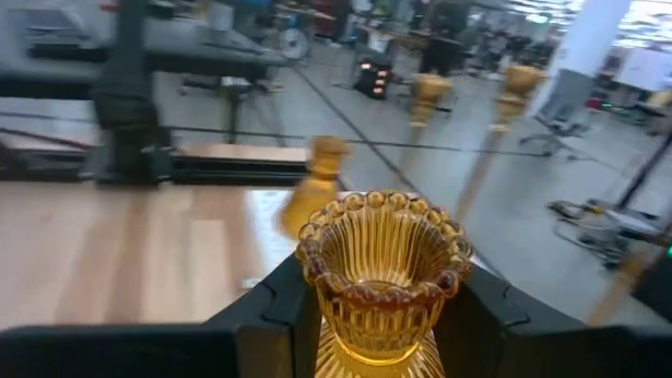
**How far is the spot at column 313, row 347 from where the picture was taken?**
~0.083 m

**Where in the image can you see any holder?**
column 385, row 273

